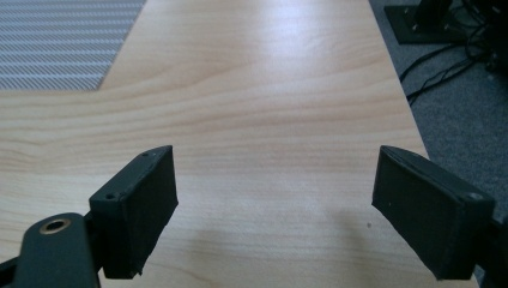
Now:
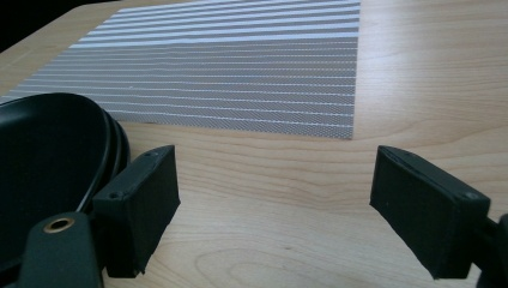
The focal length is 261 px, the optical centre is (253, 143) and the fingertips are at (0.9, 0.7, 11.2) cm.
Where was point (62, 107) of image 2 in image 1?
out of view
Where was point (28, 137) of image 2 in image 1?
out of view
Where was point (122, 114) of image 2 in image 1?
out of view
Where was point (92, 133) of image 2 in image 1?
out of view
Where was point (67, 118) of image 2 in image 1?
out of view
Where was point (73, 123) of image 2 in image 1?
out of view
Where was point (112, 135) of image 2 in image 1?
out of view
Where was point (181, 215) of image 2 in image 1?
out of view
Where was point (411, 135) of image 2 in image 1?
[160, 80]
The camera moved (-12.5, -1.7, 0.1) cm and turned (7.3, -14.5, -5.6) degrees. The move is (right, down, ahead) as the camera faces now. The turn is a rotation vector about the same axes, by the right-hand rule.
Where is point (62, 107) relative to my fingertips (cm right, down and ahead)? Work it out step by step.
Match in image 1: out of view, so can't triangulate
Depth ≈ 22.3 cm
Right of the camera = (x − centre x) × depth / focal length = (62 − 253) × 22.3 / 261 = -16.3 cm
Down from the camera = (y − centre y) × depth / focal length = (107 − 143) × 22.3 / 261 = -3.1 cm
Offset = (right, down, depth) − fingertips = (-16.3, -3.1, 22.3) − (0.9, 0.7, 11.2) = (-17.2, -3.8, 11.1) cm
If I closed now, would that point be between the fingertips? no
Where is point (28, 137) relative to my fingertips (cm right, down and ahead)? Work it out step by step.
Match in image 1: out of view, so can't triangulate
Depth ≈ 22.3 cm
Right of the camera ≈ -19.4 cm
Down from the camera ≈ -0.5 cm
Offset = (right, down, depth) − fingertips = (-19.4, -0.5, 22.3) − (0.9, 0.7, 11.2) = (-20.3, -1.2, 11.1) cm
If I closed now, would that point be between the fingertips? no
